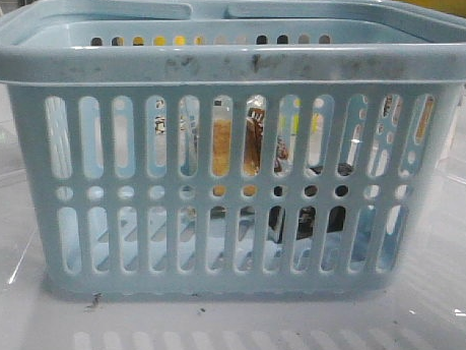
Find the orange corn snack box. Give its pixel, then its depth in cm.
(422, 125), 29.4 cm
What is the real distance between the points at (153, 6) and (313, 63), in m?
0.239
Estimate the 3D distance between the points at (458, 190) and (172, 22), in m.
0.330
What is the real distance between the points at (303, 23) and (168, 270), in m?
0.263
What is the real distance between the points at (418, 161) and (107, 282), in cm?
21.5
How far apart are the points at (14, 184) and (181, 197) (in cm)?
27.1
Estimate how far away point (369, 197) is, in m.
0.314
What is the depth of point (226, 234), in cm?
32.4
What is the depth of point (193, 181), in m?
0.307
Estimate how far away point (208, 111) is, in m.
0.286
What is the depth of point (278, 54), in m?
0.253
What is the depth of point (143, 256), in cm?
33.4
